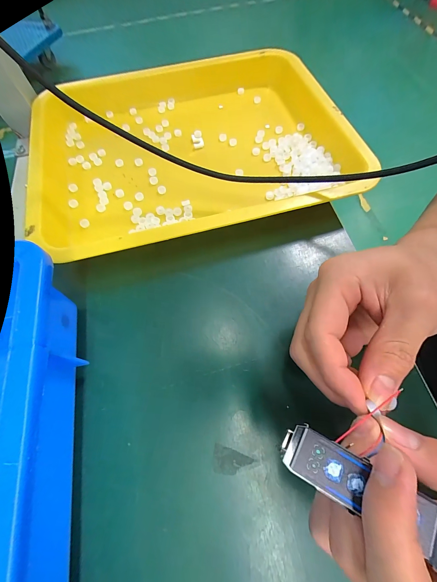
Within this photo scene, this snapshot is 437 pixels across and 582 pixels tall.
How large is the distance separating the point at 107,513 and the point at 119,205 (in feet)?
0.831

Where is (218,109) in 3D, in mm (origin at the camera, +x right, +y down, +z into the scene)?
(0, -236, 323)

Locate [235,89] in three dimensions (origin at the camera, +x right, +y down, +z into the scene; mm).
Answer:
(23, -272, 336)

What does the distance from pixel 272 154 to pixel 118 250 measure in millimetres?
203

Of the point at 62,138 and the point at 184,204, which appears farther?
the point at 62,138

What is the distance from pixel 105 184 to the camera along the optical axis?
26.9 centimetres

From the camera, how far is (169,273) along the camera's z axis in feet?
0.749

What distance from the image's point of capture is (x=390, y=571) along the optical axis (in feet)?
0.243

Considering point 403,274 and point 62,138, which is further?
point 62,138

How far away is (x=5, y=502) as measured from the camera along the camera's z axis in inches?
4.07

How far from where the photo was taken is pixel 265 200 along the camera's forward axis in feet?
0.852

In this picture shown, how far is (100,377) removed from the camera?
0.194m

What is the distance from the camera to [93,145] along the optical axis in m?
0.297

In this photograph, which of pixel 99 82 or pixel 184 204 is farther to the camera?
pixel 99 82

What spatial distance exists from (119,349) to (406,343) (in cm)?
19.6

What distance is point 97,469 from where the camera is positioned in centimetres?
16.9

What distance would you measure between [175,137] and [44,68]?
2.486 m

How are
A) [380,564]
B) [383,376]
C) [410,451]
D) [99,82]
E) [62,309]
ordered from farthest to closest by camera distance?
[99,82] → [62,309] → [383,376] → [410,451] → [380,564]

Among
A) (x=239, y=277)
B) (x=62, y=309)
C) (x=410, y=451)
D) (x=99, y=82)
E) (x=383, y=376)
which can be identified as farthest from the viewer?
(x=99, y=82)

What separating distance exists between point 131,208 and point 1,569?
0.249 m

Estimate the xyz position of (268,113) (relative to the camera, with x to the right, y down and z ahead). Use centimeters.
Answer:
(6.7, -23.6, 33.2)

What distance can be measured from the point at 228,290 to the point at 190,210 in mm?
90

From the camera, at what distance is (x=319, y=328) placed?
13.3cm
